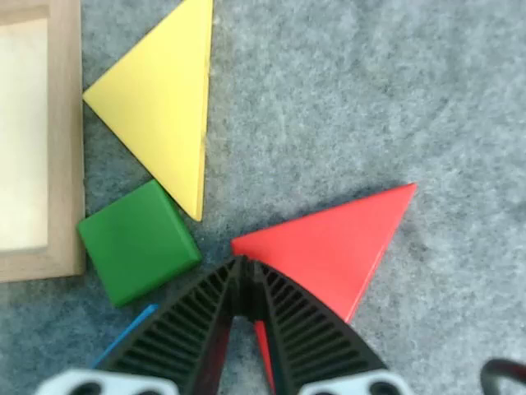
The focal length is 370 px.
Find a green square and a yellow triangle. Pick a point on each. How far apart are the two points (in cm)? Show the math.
Green square: pixel (139, 240), depth ≈ 13.5 cm
Yellow triangle: pixel (160, 102), depth ≈ 14.2 cm
Difference across the image ≈ 5.2 cm
Depth difference = 14.2 - 13.5 = 0.7 cm
Total distance = √(difference across the image² + depth difference²) = √(5.2² + 0.7²) = 5.2 cm
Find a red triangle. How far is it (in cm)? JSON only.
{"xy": [337, 242], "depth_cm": 12.7}
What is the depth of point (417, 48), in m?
0.145
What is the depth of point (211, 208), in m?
0.144
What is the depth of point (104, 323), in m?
0.141
